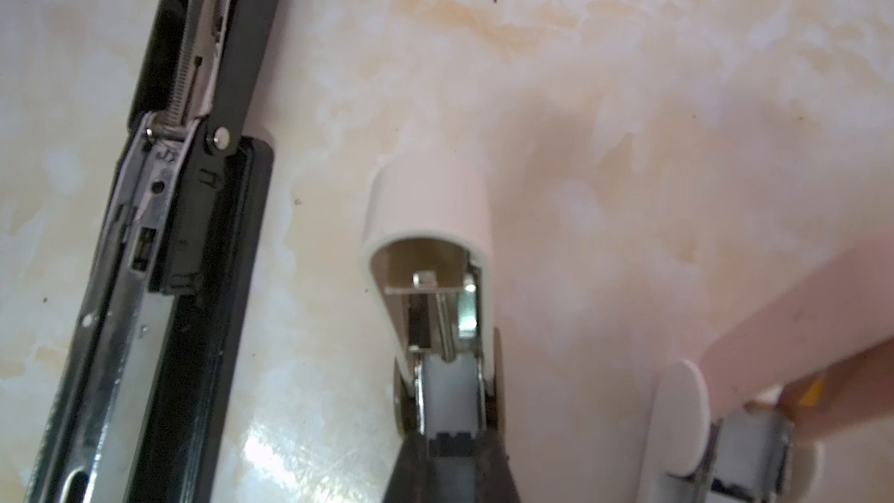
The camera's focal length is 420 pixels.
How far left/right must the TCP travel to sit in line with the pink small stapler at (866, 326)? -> 6.3 cm to the right
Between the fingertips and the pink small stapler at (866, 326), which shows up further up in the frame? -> the pink small stapler at (866, 326)
